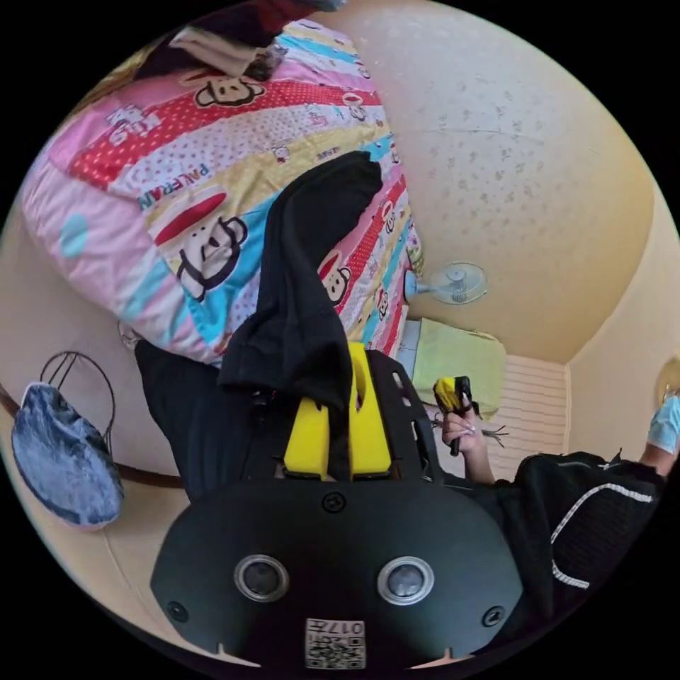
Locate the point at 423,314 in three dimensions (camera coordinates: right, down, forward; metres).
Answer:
(1.044, -0.419, 2.404)

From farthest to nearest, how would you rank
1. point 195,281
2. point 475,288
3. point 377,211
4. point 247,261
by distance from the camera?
1. point 475,288
2. point 377,211
3. point 247,261
4. point 195,281

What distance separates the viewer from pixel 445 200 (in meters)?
1.181

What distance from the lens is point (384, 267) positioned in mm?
1068

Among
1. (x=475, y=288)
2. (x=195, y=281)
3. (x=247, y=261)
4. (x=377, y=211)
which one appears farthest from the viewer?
(x=475, y=288)

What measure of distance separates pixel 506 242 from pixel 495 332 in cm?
128.7

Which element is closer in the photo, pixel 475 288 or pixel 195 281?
pixel 195 281

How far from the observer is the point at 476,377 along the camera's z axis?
2047 mm

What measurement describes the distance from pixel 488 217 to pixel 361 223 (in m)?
1.217

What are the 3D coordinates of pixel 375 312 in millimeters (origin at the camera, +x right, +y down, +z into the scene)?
(181, -184, 1052)

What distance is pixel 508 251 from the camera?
1.254 metres

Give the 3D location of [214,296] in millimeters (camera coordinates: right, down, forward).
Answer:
(-222, -88, 302)

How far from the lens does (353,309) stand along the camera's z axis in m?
0.832

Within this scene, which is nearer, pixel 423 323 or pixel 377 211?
pixel 377 211

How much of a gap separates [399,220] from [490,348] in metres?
1.973

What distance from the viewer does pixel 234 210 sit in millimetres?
306

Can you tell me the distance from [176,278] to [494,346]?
2919 mm

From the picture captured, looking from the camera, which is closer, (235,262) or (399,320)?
(235,262)

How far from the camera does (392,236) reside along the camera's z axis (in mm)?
1139

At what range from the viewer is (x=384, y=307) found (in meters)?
1.160

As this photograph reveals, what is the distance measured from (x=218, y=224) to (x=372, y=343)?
35.81 inches

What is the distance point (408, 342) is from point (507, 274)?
1404 millimetres

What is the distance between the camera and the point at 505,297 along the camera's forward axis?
1.654 m
